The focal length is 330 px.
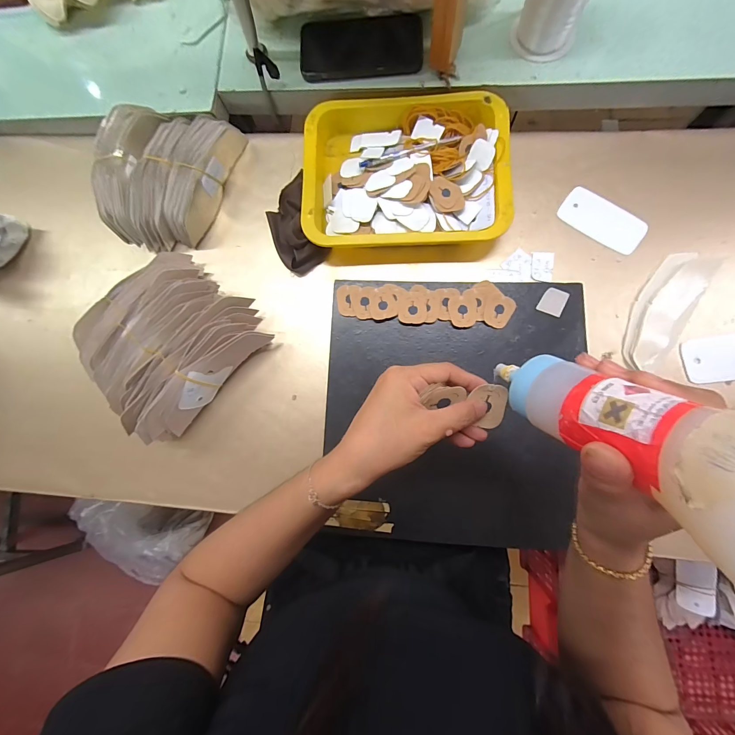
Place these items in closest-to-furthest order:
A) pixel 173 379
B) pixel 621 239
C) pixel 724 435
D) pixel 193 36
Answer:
pixel 724 435, pixel 173 379, pixel 621 239, pixel 193 36

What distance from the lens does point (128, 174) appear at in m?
0.42

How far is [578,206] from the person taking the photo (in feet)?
1.38

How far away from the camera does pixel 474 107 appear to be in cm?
42.0

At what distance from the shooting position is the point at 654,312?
0.39m

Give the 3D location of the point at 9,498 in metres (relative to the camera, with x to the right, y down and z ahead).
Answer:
(-1.154, 0.423, 1.051)

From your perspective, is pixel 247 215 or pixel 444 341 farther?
pixel 247 215

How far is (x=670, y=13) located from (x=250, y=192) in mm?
585

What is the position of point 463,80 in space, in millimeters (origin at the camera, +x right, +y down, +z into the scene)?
(124, -371, 425)

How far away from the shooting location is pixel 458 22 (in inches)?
14.81

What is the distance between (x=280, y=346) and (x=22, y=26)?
87.1 centimetres

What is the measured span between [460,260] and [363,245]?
0.13 m

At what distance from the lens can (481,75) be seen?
1.389 feet

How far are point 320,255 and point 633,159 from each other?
41.9 centimetres

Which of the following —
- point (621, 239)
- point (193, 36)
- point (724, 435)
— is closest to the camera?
point (724, 435)

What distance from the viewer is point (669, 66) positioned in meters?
0.41

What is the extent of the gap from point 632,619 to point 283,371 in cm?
40.0

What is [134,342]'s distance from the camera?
37.6 cm

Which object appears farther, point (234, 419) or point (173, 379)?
point (234, 419)

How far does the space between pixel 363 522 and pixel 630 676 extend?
24.7cm

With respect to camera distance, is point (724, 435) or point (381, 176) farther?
point (381, 176)

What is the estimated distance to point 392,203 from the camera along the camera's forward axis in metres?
0.41

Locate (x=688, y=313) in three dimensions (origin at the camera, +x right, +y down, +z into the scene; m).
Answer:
(0.377, -0.063, 0.386)
